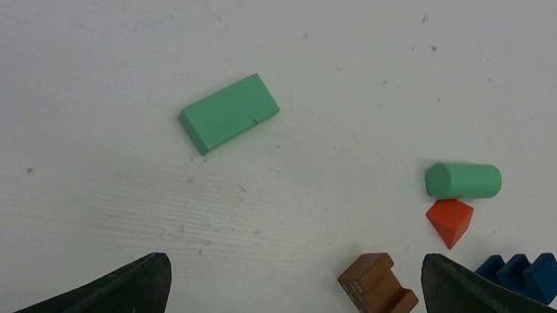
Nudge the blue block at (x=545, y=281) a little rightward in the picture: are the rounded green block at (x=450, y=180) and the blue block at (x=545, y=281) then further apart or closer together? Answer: further apart
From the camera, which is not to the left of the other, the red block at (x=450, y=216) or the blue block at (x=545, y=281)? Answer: the blue block
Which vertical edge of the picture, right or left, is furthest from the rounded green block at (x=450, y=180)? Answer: left
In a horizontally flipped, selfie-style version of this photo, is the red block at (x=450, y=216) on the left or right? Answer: left
